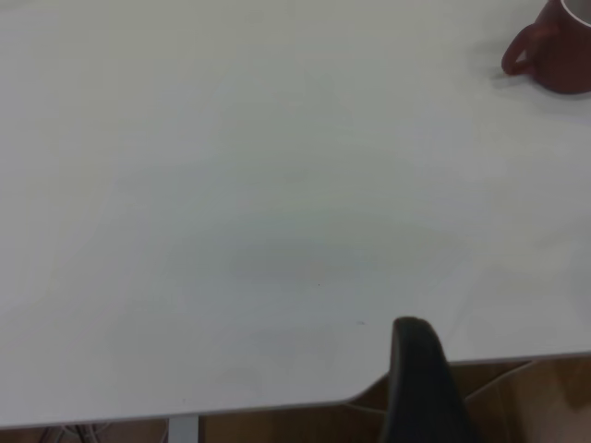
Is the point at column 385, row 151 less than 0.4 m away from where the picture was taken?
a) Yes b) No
b) No
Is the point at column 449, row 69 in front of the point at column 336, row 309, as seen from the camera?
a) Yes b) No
b) No
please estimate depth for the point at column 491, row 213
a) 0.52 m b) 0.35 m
a) 0.52 m
